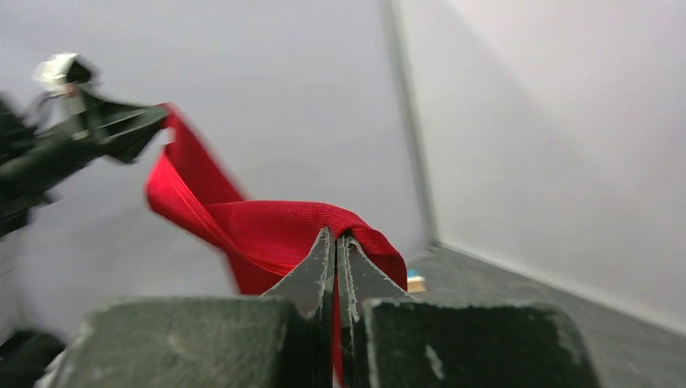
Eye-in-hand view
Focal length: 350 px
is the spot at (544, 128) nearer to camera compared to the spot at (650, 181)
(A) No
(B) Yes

A

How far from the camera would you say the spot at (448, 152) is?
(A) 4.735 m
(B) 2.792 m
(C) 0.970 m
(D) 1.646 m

C

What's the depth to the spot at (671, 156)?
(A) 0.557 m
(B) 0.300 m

A

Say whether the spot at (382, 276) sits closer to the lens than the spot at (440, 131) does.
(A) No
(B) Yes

B

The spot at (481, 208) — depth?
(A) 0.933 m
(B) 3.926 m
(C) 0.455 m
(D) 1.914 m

A

